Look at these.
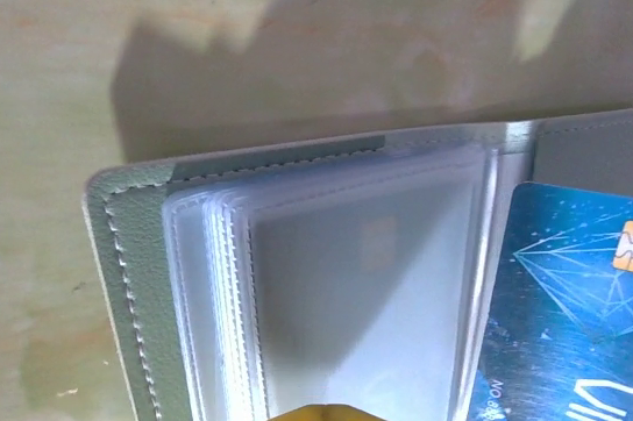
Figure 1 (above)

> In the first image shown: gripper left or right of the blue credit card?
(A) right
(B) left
B
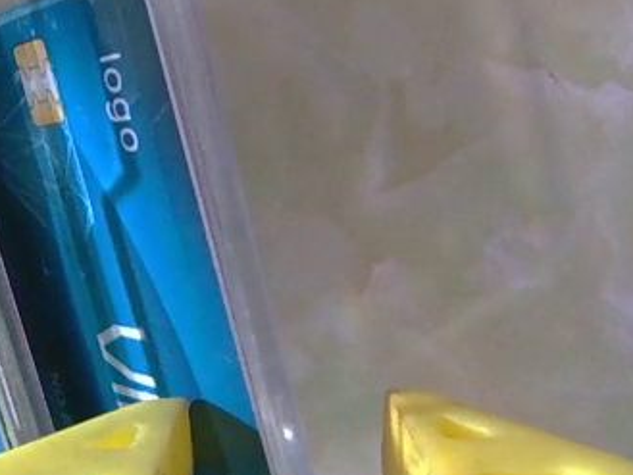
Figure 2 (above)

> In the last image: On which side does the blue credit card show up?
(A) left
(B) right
A
